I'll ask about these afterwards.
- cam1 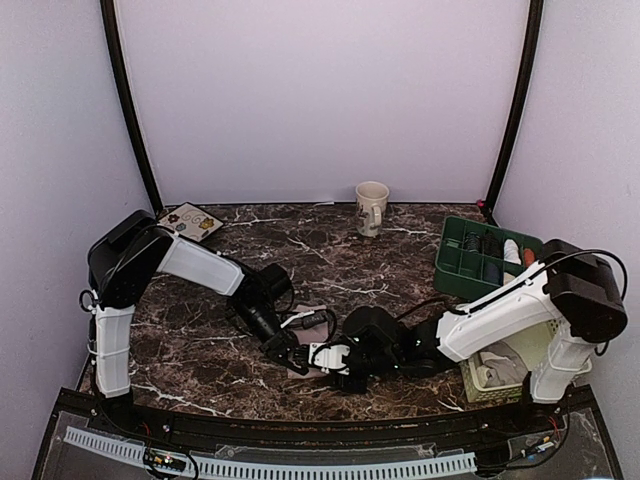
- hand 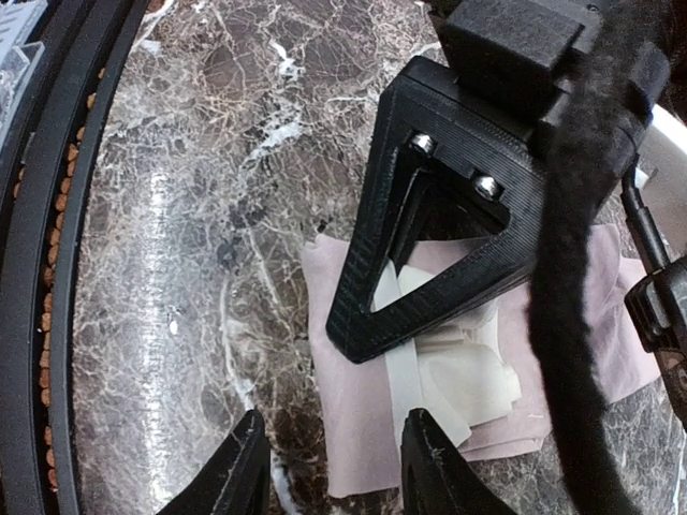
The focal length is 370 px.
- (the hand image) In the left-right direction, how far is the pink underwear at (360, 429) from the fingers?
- right by 0.8 centimeters
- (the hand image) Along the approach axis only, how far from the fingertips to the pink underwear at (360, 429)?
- roughly 1.0 centimeters
